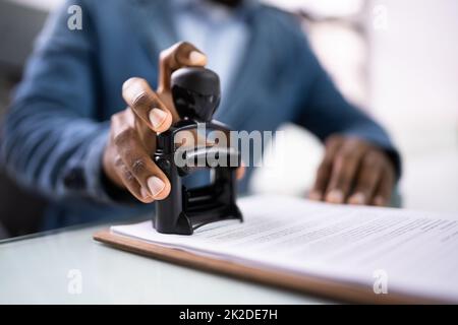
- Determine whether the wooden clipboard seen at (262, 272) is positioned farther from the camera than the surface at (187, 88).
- No
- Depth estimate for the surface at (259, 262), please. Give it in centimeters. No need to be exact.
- 38 cm
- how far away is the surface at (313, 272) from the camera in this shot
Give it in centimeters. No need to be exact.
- 37 cm
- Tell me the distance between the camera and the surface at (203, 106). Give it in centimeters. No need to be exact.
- 45 cm
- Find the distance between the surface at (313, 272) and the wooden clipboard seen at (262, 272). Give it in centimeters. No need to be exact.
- 3 cm
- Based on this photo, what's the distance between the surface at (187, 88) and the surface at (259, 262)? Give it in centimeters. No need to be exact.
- 14 cm
